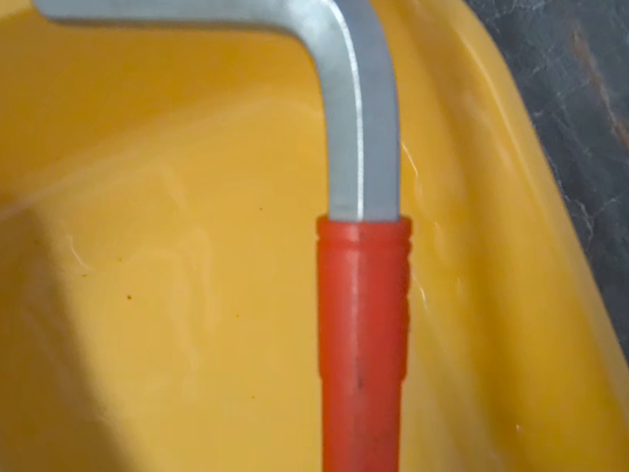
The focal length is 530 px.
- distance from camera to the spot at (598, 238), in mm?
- 176 millimetres
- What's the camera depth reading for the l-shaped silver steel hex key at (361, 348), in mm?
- 68 millimetres
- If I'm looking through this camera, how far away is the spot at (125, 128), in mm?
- 152 millimetres
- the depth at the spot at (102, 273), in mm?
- 153 millimetres
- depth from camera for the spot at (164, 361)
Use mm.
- 152 millimetres
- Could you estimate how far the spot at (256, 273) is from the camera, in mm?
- 158 millimetres
